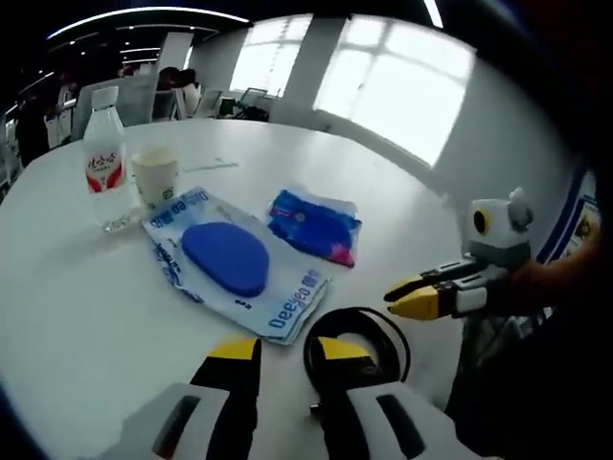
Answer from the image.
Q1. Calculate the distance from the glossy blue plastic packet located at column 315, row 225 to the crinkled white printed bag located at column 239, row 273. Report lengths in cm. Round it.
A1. 13 cm

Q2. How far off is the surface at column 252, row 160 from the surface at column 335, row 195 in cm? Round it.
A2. 21 cm

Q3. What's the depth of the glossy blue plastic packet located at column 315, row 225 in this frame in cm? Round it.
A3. 28 cm

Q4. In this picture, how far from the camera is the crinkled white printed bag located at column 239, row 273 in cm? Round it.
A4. 19 cm

